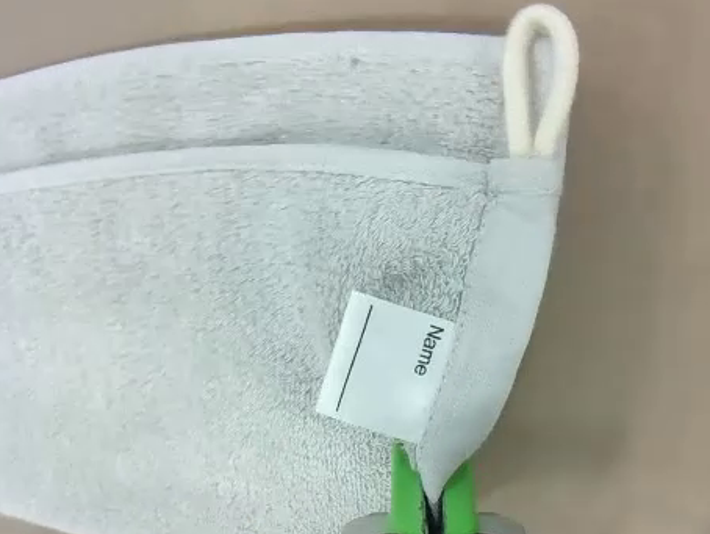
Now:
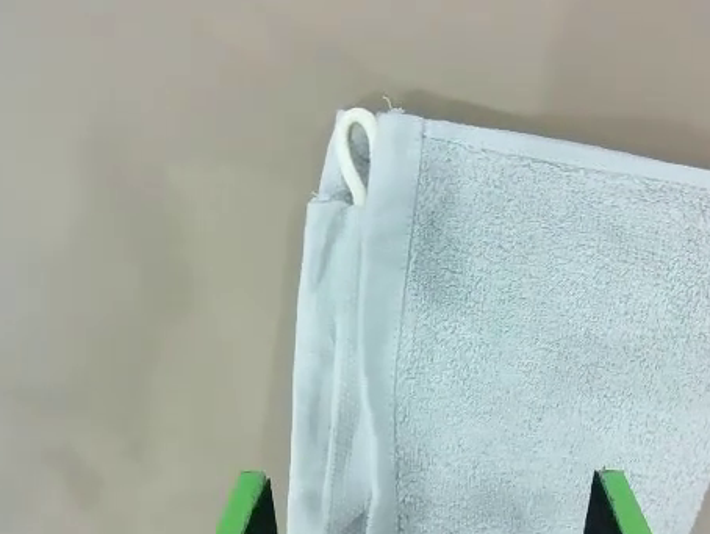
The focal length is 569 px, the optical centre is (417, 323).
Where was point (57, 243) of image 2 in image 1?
out of view
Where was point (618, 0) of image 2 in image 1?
out of view
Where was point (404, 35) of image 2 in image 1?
out of view
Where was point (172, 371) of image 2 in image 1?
out of view
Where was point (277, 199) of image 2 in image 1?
out of view
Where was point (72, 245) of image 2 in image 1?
out of view
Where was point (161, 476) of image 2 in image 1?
out of view
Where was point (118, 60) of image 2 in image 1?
out of view
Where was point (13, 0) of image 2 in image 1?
out of view
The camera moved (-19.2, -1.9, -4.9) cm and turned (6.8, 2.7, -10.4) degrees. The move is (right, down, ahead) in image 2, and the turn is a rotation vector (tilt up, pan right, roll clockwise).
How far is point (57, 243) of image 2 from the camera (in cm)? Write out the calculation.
Match in image 1: out of view, so can't triangulate
Estimated depth ≈ 22.3 cm
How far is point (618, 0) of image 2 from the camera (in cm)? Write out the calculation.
Match in image 1: out of view, so can't triangulate
Estimated depth ≈ 17.9 cm
